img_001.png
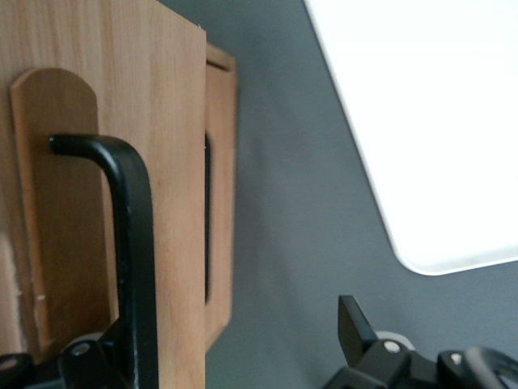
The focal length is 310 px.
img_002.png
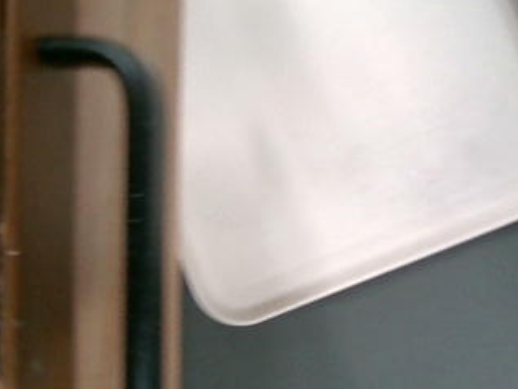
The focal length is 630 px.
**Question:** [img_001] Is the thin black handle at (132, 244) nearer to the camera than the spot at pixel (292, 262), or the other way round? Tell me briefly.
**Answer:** Going with the thin black handle at (132, 244).

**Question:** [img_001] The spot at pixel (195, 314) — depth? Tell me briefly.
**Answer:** About 20.7 centimetres from the camera.

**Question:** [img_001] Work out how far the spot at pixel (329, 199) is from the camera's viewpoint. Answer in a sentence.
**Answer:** That's 36.2 centimetres.

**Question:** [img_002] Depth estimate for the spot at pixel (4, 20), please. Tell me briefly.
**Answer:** 16.4 centimetres or so.

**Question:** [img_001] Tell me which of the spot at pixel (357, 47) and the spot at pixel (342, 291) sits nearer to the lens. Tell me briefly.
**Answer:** Closer: the spot at pixel (357, 47)

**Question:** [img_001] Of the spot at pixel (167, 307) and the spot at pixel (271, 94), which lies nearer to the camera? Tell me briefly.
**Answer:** Looks like the spot at pixel (167, 307).

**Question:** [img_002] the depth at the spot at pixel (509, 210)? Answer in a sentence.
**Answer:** The depth is 39.5 centimetres.

